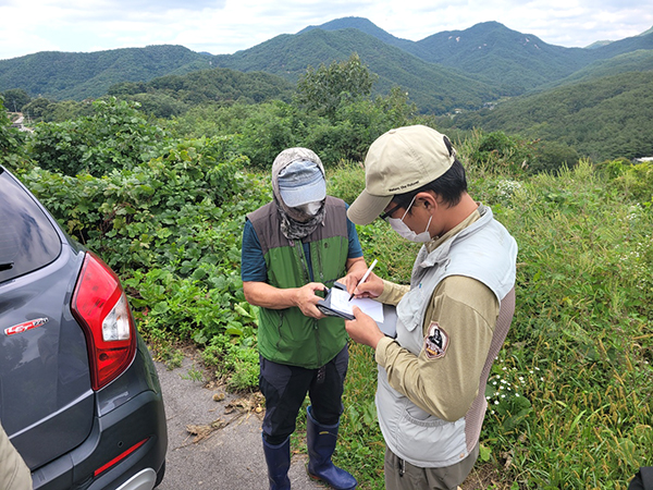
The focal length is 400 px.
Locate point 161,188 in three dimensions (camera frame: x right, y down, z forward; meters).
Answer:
(-2.26, -0.77, 5.45)

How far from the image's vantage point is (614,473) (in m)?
2.13

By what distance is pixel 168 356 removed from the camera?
3.56 metres

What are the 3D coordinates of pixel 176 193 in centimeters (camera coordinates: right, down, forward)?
(-207, -72, 550)

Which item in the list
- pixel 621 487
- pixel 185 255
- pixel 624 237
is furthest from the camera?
pixel 185 255

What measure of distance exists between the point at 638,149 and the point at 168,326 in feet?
213

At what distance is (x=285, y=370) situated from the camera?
2.11 m

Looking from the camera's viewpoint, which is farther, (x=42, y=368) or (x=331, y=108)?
(x=331, y=108)

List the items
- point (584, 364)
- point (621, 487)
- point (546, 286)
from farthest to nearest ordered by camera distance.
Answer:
point (546, 286) > point (584, 364) > point (621, 487)

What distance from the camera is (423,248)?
158cm

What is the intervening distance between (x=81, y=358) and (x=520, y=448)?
8.11ft

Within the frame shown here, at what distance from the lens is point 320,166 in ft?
6.54

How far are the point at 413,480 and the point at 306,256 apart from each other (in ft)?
3.59

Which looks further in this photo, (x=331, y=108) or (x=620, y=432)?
(x=331, y=108)

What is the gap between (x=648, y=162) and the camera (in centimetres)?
1066

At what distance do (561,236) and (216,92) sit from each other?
8316 cm

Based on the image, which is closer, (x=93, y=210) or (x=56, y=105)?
(x=93, y=210)

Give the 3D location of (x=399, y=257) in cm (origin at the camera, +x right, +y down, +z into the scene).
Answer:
(83, 14, 449)

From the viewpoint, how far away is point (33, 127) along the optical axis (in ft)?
24.4

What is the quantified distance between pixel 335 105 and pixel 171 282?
882 inches

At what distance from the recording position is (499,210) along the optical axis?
4.64 m

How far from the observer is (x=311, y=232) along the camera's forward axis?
203 cm

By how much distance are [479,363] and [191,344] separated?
10.4ft
